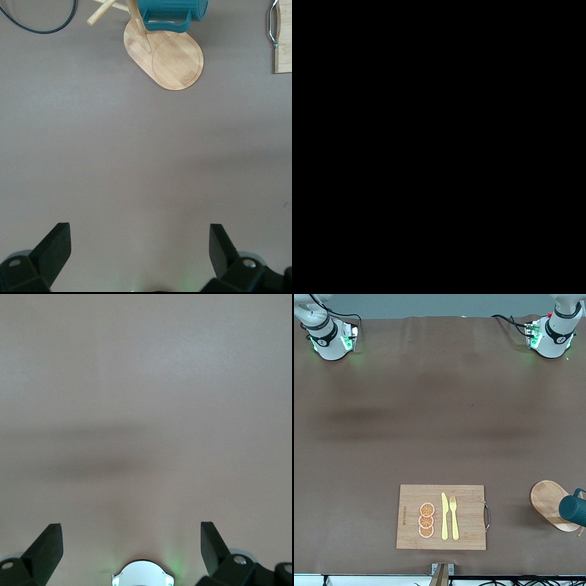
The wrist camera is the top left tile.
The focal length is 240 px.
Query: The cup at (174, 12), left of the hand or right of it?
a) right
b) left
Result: a
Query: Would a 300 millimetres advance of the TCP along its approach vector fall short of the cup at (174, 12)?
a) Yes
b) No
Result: b
